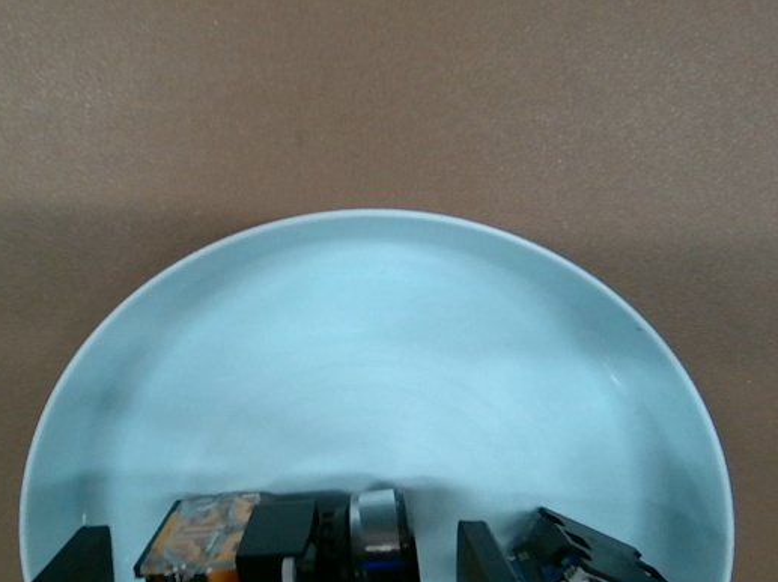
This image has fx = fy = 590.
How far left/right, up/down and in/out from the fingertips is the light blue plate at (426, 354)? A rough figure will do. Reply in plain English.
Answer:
4 cm right, 5 cm up and 0 cm back to reach the light blue plate.
